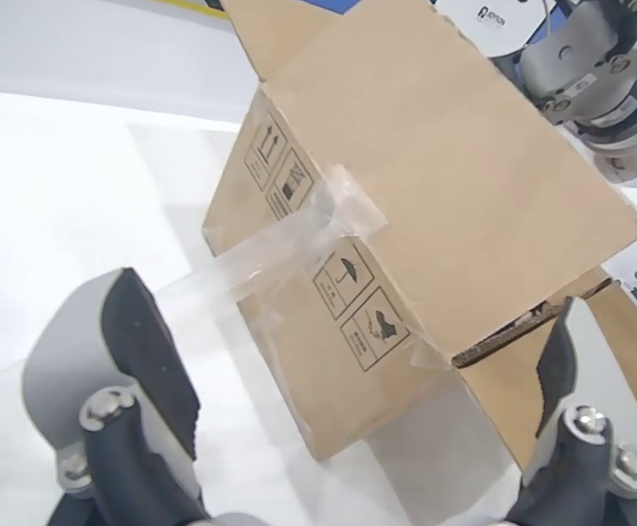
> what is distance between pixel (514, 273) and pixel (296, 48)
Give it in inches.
Roughly 10.1 inches in a straight line.
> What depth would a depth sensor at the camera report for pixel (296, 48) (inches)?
Pixel (296, 48) sits about 13.4 inches away.
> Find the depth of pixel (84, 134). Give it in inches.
Maybe 16.4 inches.
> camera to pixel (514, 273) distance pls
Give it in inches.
Pixel (514, 273) sits about 7.7 inches away.
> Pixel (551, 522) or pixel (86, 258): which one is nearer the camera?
It looks like pixel (551, 522) is nearer.
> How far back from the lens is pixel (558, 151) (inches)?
It's about 7.9 inches away.
